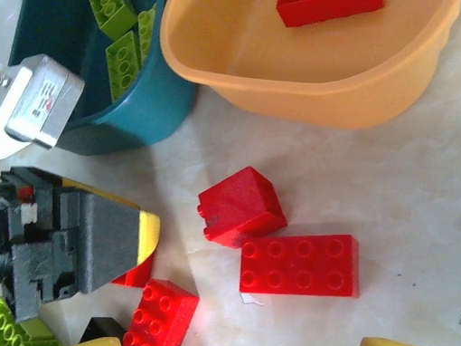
Input: Can you estimate how wide the red lego near (239, 208) actually is? No need to be exact. Spell it out.
Output: Five centimetres.
Input: What's the as-the-crow-flies distance from the teal container near (59, 29) to the orange tub near (294, 61)? No need to be exact. Spell it out.
Output: Twenty-four centimetres.
Input: Estimate the camera's range to the red lego near (239, 208). No need to be exact. Spell it out.
Output: Twenty centimetres.
Input: So which is further, the teal container or the orange tub?
Output: The teal container.
